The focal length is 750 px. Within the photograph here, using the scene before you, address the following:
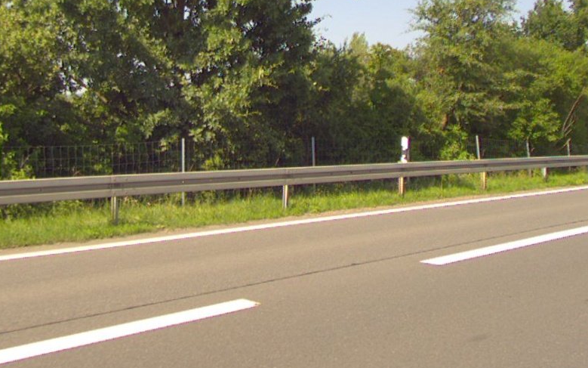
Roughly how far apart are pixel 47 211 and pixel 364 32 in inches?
1621

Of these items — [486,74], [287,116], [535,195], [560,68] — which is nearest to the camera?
[535,195]

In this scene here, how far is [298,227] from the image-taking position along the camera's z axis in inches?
468

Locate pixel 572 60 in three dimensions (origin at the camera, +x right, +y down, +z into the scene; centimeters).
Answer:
(1039, -459, 3038)

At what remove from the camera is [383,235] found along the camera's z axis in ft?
36.2

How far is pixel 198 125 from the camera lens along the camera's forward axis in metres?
15.4

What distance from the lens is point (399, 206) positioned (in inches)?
602

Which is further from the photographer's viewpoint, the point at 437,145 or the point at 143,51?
the point at 437,145

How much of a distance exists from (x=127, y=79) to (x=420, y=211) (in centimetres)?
637

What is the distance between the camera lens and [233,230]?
36.6 ft

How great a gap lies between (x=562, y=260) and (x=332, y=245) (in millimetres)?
2601

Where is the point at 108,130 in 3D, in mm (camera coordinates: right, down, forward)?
(-3943, -1086, 15580)

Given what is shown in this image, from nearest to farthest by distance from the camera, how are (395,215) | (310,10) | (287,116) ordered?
(395,215)
(310,10)
(287,116)

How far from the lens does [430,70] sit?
96.4 feet

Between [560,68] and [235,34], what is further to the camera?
[560,68]

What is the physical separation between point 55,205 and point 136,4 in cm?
629

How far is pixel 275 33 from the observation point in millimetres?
16246

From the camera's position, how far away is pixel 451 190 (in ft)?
60.7

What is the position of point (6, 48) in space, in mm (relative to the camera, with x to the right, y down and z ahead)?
(-5147, -2311, 12747)

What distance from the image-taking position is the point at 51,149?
14.0 metres

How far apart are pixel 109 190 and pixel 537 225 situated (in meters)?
6.53

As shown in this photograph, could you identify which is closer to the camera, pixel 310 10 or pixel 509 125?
pixel 310 10

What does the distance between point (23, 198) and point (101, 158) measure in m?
6.57
